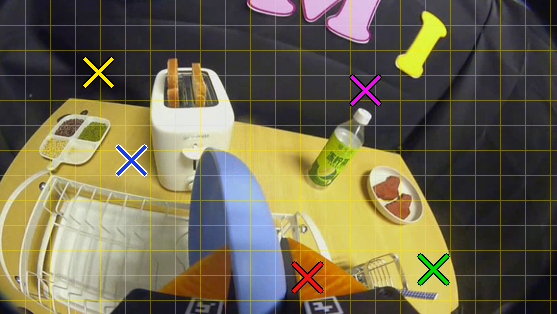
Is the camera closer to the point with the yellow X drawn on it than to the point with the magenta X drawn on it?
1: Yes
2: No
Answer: 1: Yes
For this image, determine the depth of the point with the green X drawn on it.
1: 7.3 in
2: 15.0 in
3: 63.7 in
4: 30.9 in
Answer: 2: 15.0 in
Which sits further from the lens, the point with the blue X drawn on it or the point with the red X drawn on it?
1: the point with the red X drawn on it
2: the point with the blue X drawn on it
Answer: 2: the point with the blue X drawn on it
